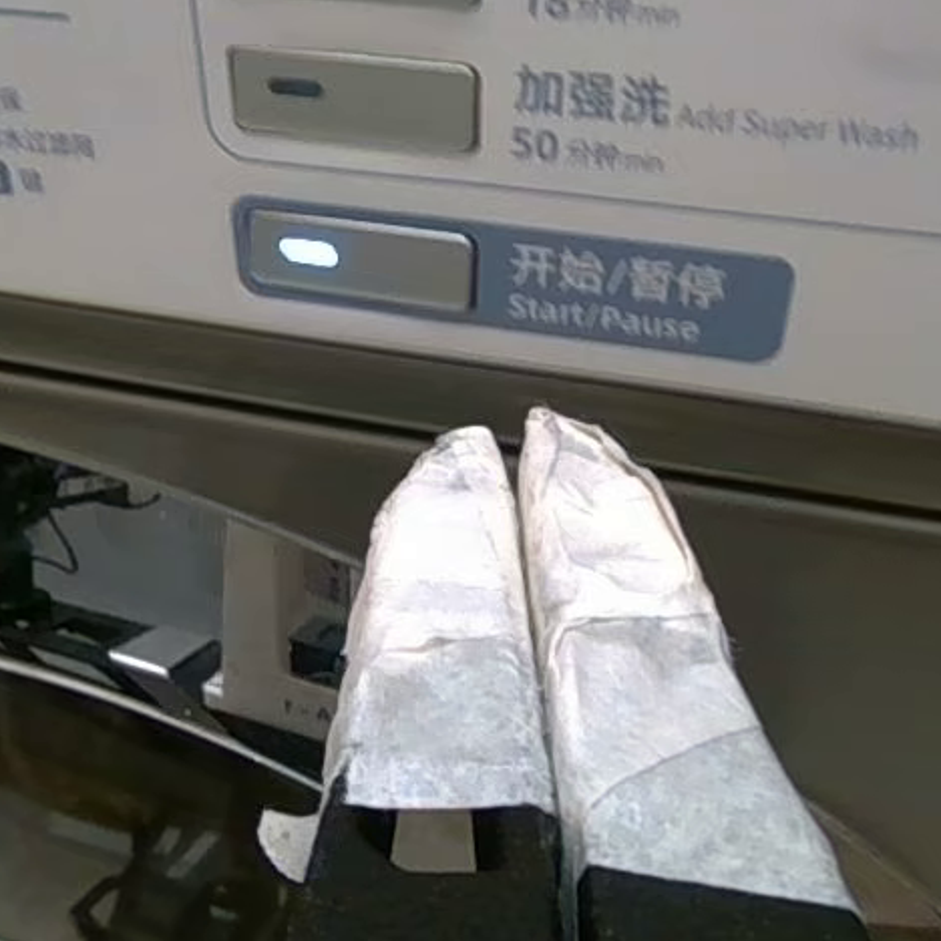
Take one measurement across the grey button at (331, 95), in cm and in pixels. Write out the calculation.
Real span: about 2.9 cm
Edge pixels: (232, 87), (477, 109)
Span in the image = sqrt((477 - 232)^2 + (109 - 87)^2) = 246 px
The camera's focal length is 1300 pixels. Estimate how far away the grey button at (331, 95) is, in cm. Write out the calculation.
Depth = focal length * real span / span in the image = 1300 * 2.9 / 246 = 15.3 cm
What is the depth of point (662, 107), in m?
0.14
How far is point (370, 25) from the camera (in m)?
0.14
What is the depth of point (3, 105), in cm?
16.1
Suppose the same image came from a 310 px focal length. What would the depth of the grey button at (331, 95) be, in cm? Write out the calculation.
Depth = focal length * real span / span in the image = 310 * 2.9 / 246 = 3.7 cm
